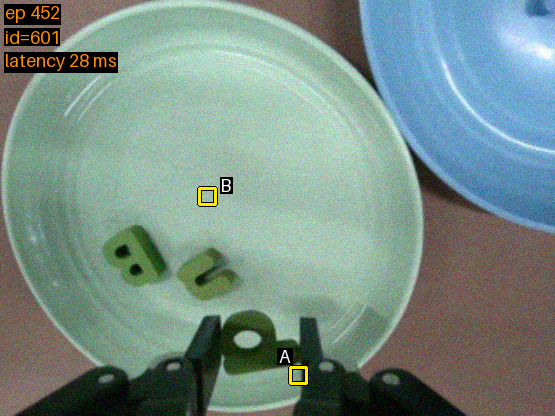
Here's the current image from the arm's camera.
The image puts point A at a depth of 19.7 cm.
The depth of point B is 18.7 cm.
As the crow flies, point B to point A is 10.8 cm.
